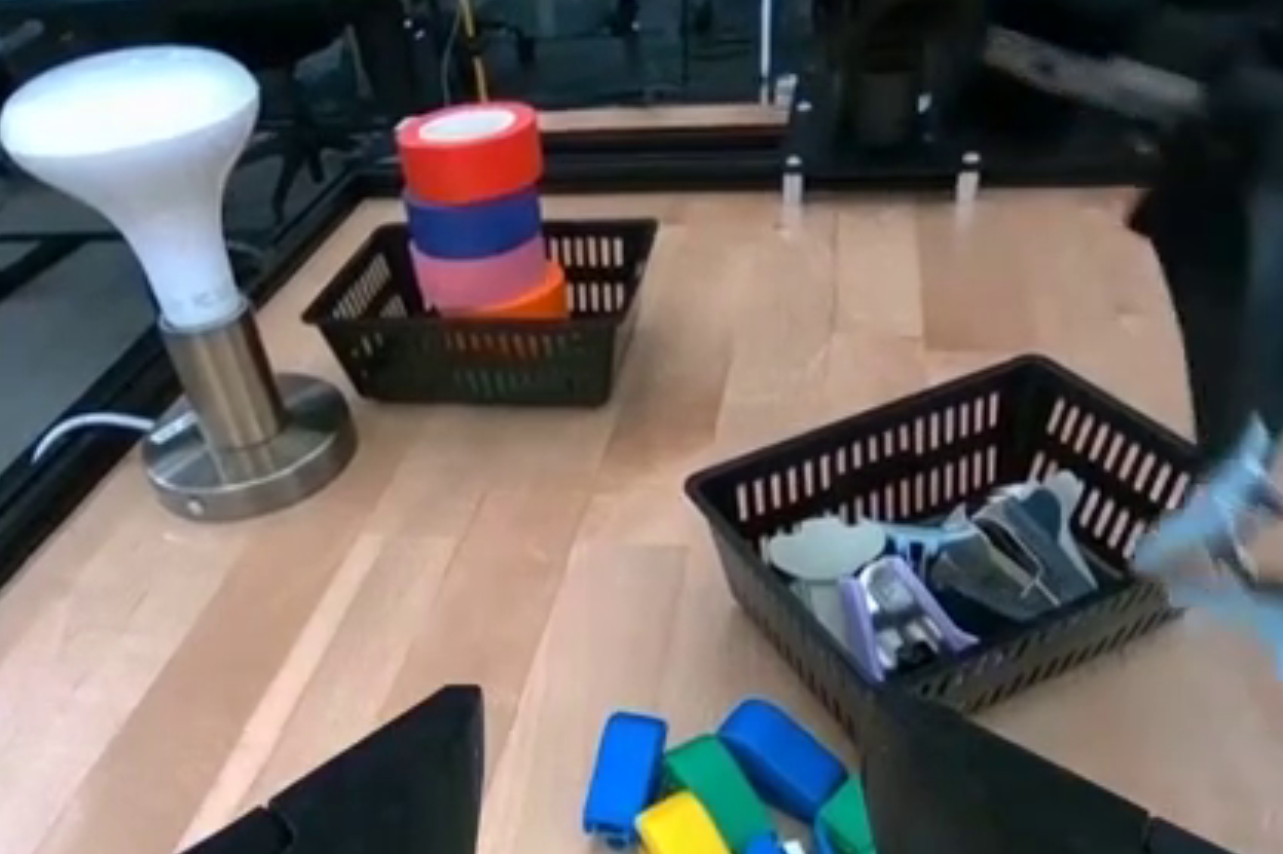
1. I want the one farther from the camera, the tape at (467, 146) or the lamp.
the tape
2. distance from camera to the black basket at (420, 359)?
approximately 47.8 cm
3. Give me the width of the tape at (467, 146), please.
approximately 6.0 cm
